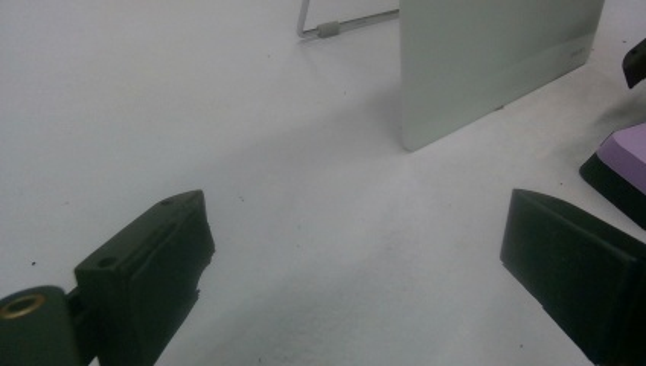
[request] So how far away from us is the eraser @ (625, 157) in this picture in cm? No need to be exact.
[reply] 16
[request] Say the depth of the spot at pixel (2, 121). Give it in cm. No need to be exact.
[reply] 19
[request] Report the depth value at the spot at pixel (422, 128). Give it in cm. No need to be exact.
[reply] 19
[request] I'm trying to figure out if the spot at pixel (215, 305) or the spot at pixel (111, 186) is closer to the camera. Which?
[reply] spot at pixel (215, 305)
[request] farther from camera: the spot at pixel (457, 243) or the spot at pixel (354, 310)?
[reply] spot at pixel (457, 243)
[request] How far do you reckon the eraser @ (625, 157) is from the spot at pixel (215, 305) in cm? No need to be exact.
[reply] 21
